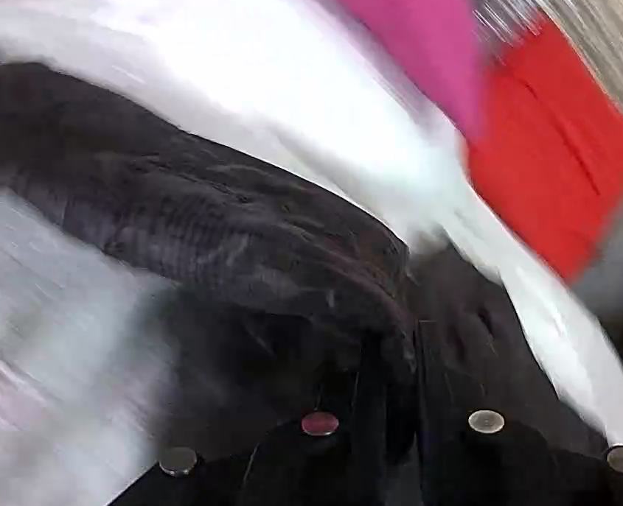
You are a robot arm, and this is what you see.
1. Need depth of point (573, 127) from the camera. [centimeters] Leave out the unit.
73
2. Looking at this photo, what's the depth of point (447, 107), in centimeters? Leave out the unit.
44
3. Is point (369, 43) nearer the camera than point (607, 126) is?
Yep
